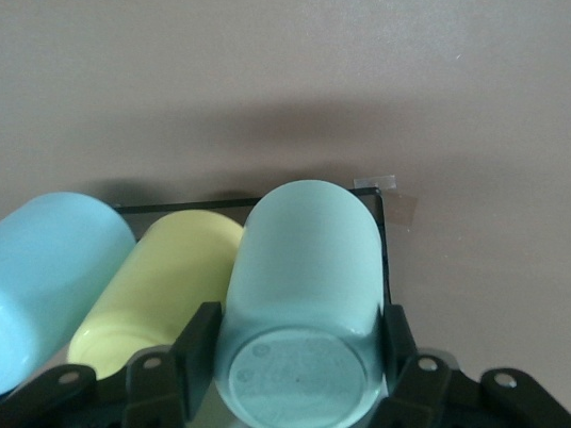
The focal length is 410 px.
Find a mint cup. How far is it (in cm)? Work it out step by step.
Pixel: (302, 291)
Opposite edges: (225, 303), (384, 303)
Span in the image = 384 - 225 = 159 px
Physical span ≈ 5.6 cm
Depth = focal length · physical span / span in the image = 410 · 5.6 / 159 = 14.4 cm
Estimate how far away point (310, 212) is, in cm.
17.7
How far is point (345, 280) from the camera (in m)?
0.144
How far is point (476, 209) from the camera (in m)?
0.305
